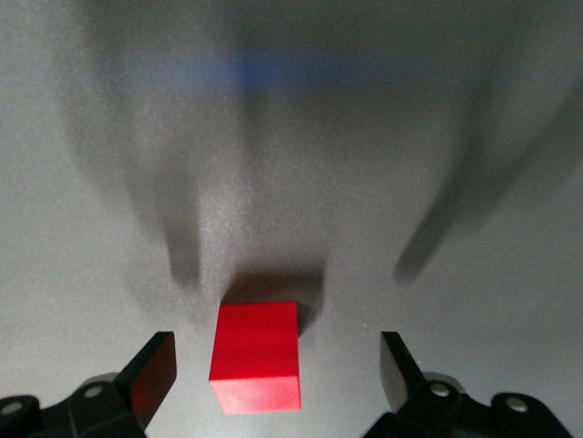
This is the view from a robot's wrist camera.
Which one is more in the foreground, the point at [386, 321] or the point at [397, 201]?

point at [397, 201]

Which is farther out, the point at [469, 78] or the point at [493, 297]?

point at [493, 297]

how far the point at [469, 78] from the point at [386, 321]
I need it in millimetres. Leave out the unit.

120

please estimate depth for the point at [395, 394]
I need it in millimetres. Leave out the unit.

123

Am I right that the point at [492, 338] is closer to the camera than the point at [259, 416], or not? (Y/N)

Y.

